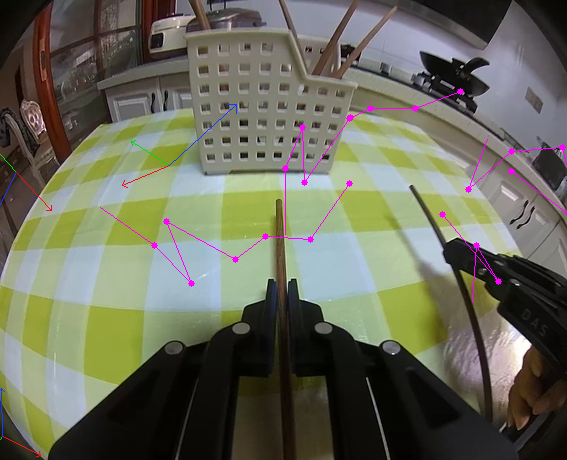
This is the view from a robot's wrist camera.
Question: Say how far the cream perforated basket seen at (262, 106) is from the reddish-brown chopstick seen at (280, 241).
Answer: approx. 119 mm

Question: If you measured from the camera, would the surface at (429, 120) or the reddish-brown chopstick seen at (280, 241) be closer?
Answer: the reddish-brown chopstick seen at (280, 241)

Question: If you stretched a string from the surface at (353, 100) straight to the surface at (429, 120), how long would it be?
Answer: approx. 211 mm

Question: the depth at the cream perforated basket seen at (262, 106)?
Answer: approx. 170 mm

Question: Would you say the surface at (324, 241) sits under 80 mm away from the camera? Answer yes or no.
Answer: no

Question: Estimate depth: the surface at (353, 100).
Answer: approx. 461 mm

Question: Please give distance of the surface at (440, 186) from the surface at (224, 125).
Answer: approx. 307 mm

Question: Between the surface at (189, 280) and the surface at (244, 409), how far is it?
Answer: approx. 96 mm

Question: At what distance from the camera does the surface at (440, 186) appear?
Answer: approx. 265 mm

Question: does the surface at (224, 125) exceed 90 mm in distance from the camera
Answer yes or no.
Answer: yes

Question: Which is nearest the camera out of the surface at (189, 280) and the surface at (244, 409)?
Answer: the surface at (244, 409)

